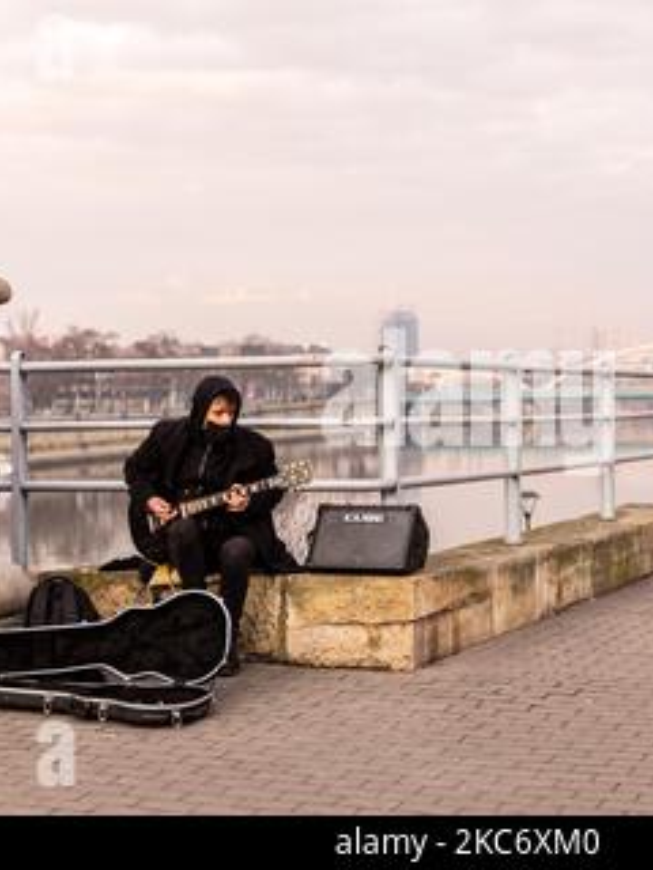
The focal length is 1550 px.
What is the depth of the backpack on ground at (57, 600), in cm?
640.6
